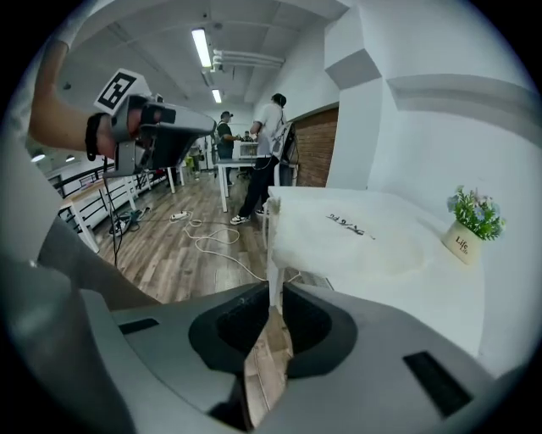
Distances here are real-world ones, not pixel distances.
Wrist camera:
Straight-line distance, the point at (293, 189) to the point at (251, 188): 4.2 feet.
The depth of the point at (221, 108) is 13.7 feet.
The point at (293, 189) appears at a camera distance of 1.5 feet.
